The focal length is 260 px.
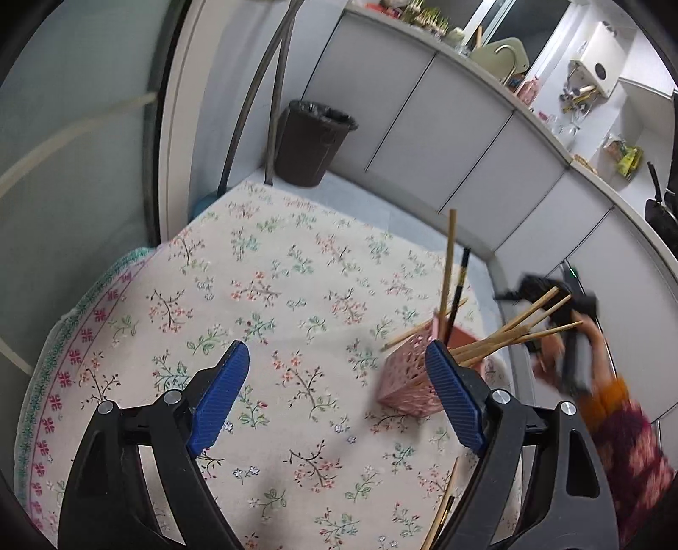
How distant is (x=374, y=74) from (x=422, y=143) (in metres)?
0.362

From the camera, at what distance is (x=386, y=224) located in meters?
1.067

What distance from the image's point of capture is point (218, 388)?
80mm

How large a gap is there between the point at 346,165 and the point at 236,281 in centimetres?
98.5

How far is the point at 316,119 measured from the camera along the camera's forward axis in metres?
0.754

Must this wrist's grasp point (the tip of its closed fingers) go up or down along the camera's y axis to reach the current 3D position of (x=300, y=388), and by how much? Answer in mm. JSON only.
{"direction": "down", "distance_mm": 81}

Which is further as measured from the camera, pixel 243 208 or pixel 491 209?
pixel 491 209

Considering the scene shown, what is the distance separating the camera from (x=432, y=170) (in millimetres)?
1046

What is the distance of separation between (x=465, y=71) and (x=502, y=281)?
97.3 cm

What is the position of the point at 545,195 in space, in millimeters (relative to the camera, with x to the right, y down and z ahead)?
(1012, -397, 940)

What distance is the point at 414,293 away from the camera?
0.410 metres

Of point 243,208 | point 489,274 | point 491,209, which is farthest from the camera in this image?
point 489,274

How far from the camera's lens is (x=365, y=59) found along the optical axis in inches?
29.98

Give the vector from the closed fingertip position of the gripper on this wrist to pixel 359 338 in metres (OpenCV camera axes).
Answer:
(0.025, 0.042, 0.186)

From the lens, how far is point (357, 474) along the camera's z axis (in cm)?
20.9

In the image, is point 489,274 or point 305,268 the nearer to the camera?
point 305,268

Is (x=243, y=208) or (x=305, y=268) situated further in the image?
(x=243, y=208)

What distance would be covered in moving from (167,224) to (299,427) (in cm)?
32.7

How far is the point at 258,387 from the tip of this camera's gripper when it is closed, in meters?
0.148

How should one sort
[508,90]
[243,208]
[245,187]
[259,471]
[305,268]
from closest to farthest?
[259,471]
[305,268]
[243,208]
[245,187]
[508,90]

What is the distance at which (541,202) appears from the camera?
96.4 centimetres

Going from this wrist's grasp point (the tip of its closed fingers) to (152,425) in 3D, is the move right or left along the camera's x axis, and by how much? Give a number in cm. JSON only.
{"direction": "left", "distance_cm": 5.4}

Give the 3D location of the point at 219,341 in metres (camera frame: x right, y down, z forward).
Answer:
(-0.123, 0.067, 0.243)

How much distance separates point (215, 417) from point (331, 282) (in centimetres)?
28.4

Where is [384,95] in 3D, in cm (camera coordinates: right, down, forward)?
(18.4, -73.1, 86.0)

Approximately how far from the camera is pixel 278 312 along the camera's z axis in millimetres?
295

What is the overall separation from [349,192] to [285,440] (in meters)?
1.046
